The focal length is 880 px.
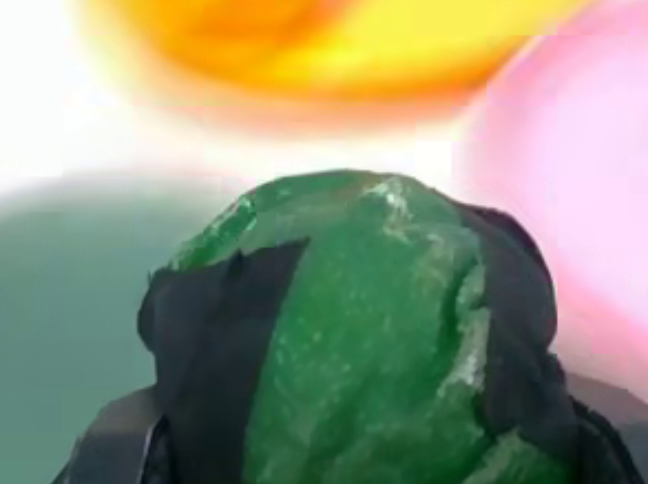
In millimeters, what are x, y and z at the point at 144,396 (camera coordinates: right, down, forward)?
(-17, 14, 79)

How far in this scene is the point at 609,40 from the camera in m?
0.289

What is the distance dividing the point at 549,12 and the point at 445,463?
0.273m

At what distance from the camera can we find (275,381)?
0.224 feet

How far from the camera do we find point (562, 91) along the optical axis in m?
0.274

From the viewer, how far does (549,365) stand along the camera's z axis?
7.6 cm

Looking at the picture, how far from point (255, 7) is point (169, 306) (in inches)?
9.44

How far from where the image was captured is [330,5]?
33.1 cm

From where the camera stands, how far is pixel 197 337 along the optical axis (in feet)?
0.244

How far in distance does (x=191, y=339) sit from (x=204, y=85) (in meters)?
0.234

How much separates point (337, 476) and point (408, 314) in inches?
0.54

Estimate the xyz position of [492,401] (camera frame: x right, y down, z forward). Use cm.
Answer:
(1.3, 1.3, 6.8)

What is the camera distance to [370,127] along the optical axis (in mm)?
278

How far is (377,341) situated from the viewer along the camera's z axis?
68 mm

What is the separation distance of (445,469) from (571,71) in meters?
0.234

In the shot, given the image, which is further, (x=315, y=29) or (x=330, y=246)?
(x=315, y=29)

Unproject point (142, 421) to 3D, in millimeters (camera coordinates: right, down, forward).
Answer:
(-16, 15, 74)

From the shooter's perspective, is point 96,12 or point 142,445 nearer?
point 142,445

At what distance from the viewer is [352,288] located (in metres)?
0.070

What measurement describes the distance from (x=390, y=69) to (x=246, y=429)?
0.231m
